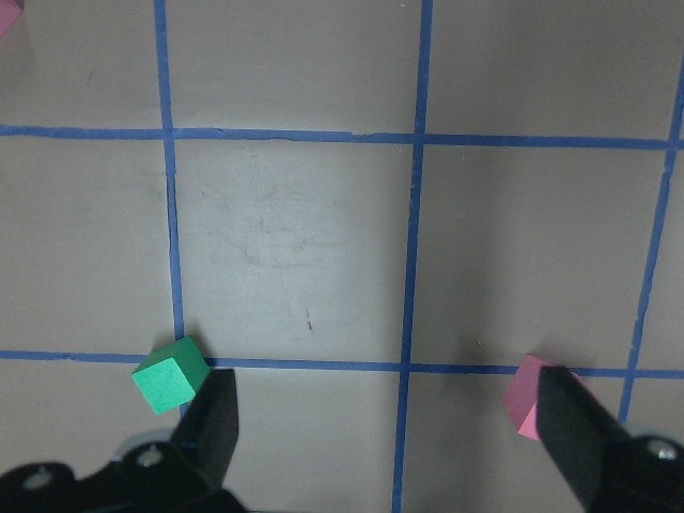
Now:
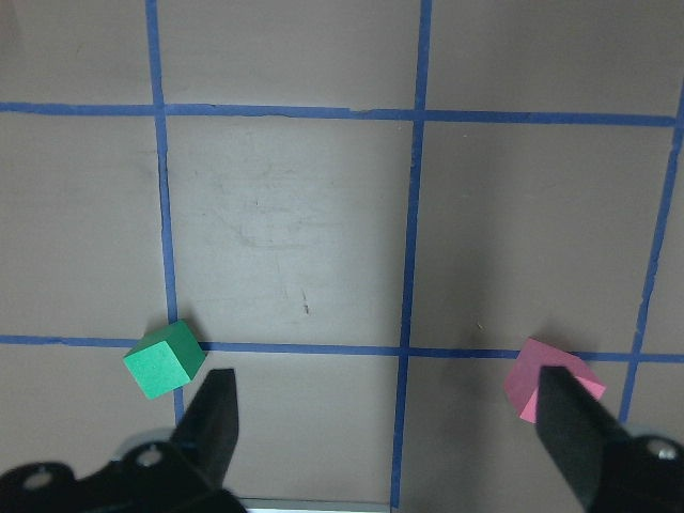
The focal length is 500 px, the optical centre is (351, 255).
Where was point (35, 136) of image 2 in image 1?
[48, 158]
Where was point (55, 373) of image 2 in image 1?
[63, 388]
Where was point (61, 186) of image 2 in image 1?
[72, 207]
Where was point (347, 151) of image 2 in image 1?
[350, 173]
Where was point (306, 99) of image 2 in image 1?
[309, 124]
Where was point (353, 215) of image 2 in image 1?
[355, 235]
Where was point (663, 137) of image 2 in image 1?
[655, 160]
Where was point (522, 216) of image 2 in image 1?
[519, 236]
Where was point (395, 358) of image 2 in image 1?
[396, 374]
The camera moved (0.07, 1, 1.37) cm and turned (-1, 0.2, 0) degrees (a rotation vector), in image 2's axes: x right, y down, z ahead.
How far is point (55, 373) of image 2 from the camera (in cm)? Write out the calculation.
Same point in image 1: (63, 388)
Lens distortion: small
Corrected for the turn = (63, 388) rotated by (1, -0.2, 0) degrees = (62, 379)
Disparity in x = 62 - 55 = 7 px, too small to triangulate
Depth ≈ 53.0 cm
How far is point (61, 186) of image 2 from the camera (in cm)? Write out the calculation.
Same point in image 1: (72, 207)
Lens distortion: small
Corrected for the turn = (72, 207) rotated by (1, -0.2, 0) degrees = (69, 198)
Disparity in y = 198 - 186 = 12 px
Pixels from centre = 198 - 255 = -57 px
Depth = (focal length × move down - pixels from centre × move ahead) / disparity = (500 × 1 - (-57) × 1.37) / 12 = (500 - (-78.09)) / 12 = 578.09 / 12 = 48.2 cm
